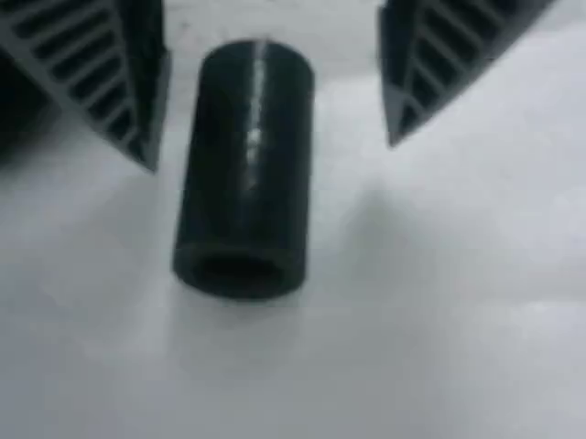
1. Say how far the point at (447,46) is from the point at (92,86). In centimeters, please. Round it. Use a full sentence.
A straight line from the point at (447,46) to the point at (92,86) would be 6 cm long.
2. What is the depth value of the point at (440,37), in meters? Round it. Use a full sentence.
The point at (440,37) lies at roughly 0.07 m from the camera.
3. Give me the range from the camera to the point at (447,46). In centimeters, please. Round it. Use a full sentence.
The estimated depth of the point at (447,46) from the camera is 7 cm.
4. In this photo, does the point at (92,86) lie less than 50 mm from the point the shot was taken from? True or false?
False
